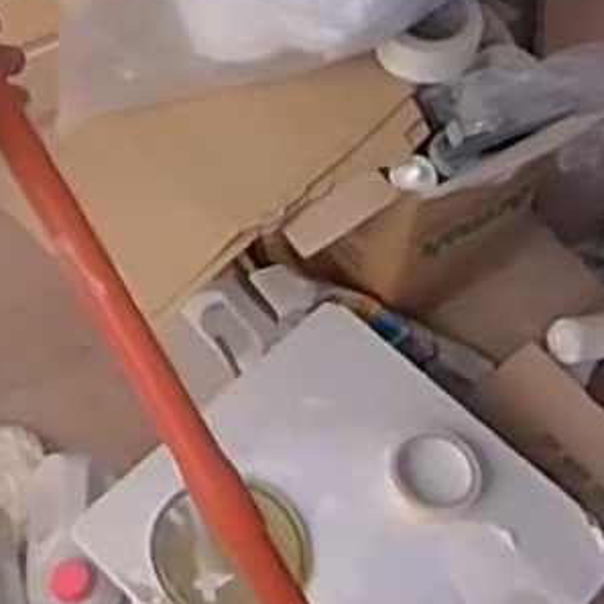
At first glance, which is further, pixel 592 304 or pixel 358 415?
pixel 592 304

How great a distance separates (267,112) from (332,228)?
14.6 cm

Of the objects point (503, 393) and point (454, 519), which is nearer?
point (454, 519)

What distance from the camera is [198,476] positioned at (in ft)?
1.874

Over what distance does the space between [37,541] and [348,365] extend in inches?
16.16

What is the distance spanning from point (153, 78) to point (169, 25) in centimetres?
6.7

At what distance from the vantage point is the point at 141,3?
4.583 ft

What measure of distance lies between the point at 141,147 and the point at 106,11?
6.15 inches

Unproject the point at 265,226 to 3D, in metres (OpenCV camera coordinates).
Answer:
(-0.039, -0.080, 1.377)

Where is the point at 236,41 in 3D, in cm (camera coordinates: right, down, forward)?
(-7.1, -28.6, 140.1)

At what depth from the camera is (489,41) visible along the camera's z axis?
145.0cm

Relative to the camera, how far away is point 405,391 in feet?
4.675

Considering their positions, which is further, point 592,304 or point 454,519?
point 592,304

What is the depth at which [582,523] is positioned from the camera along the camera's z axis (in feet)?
4.618

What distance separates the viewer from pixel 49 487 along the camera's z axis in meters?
1.477

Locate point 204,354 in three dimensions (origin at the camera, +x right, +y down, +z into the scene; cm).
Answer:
(-12.4, 6.7, 163.3)

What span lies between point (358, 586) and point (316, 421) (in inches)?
6.77

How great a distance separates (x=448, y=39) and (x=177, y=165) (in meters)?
0.337

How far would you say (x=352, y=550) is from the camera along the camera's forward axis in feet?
4.442

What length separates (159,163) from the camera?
1.425m

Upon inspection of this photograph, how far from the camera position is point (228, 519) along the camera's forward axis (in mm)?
568
